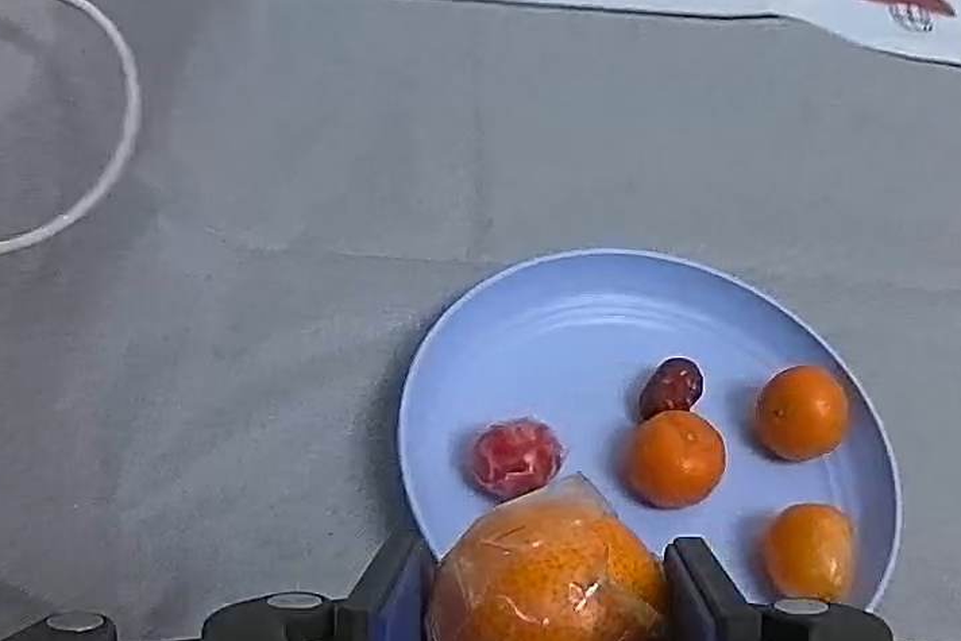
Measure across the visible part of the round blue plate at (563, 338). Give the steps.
Physical size ~ 19.7 cm
Edges: (404, 384), (891, 453)
Apparent size = sqrt((891 - 404)**2 + (453 - 384)**2) = 492 px
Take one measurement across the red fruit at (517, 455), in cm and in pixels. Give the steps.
Physical size ~ 3.4 cm
Edges: (471, 474), (558, 439)
Apparent size = sqrt((558 - 471)**2 + (474 - 439)**2) = 94 px
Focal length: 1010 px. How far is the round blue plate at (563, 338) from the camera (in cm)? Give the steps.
Depth = focal length * physical size / apparent size = 1010 * 19.7 / 492 = 40.4 cm
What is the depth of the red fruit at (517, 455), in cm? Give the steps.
Depth = focal length * physical size / apparent size = 1010 * 3.4 / 94 = 36.5 cm
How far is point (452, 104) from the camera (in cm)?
51.0
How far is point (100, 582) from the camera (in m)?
0.292
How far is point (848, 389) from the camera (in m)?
0.410
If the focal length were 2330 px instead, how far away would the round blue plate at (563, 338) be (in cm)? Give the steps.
Depth = focal length * physical size / apparent size = 2330 * 19.7 / 492 = 93.3 cm
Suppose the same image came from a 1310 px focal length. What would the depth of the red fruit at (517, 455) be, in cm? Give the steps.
Depth = focal length * physical size / apparent size = 1310 * 3.4 / 94 = 47.4 cm
